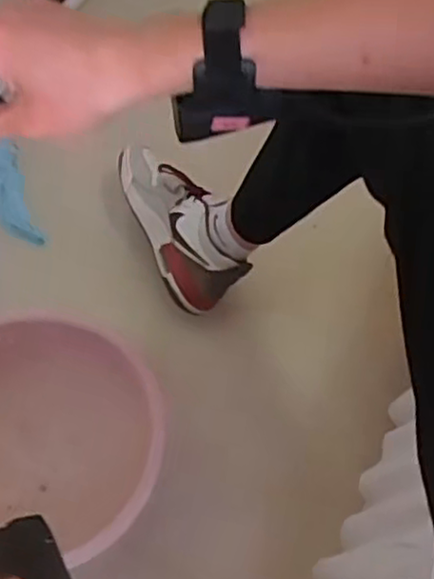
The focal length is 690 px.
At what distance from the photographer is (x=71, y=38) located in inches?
15.84

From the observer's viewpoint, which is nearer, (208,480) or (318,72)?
(318,72)

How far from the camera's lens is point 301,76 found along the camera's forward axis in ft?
1.345

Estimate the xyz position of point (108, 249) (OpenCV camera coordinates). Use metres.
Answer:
(-0.178, -0.063, 1.123)

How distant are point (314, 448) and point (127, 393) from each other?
12.17 inches

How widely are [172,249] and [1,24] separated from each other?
0.678 meters

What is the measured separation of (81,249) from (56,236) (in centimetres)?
4.4

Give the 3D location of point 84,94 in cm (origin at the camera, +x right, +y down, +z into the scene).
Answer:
(-7.7, -11.2, 40.6)

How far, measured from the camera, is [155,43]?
0.402 metres

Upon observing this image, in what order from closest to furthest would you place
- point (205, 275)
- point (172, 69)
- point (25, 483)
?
1. point (172, 69)
2. point (25, 483)
3. point (205, 275)

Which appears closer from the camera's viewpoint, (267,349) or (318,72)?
(318,72)

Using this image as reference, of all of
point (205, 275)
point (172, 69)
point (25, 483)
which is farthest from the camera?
point (205, 275)

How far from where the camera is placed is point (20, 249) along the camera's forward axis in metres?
1.054

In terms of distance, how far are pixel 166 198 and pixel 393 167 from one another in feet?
1.621

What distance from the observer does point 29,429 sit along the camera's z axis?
0.962 m

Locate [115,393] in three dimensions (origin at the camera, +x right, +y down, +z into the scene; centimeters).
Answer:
(-15.2, 15.6, 101.9)

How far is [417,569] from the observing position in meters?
0.644

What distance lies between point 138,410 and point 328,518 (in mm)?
344

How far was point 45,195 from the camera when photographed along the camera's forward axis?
108.0cm

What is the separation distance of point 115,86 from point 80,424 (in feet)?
2.259

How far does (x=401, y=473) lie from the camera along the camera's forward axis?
2.725 ft

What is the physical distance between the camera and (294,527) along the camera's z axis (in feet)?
3.502

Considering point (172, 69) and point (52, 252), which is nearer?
point (172, 69)
